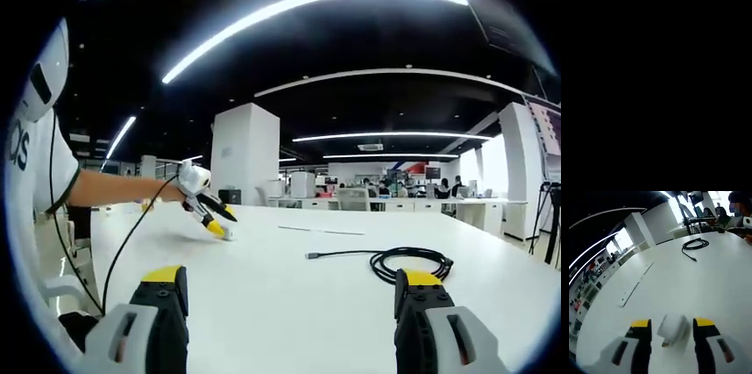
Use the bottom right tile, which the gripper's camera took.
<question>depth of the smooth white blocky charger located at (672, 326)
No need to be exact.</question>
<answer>107 mm.</answer>
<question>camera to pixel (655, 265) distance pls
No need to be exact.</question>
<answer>409 mm.</answer>
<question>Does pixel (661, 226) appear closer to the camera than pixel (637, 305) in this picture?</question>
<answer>No.</answer>
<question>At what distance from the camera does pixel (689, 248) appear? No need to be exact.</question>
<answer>372 mm.</answer>
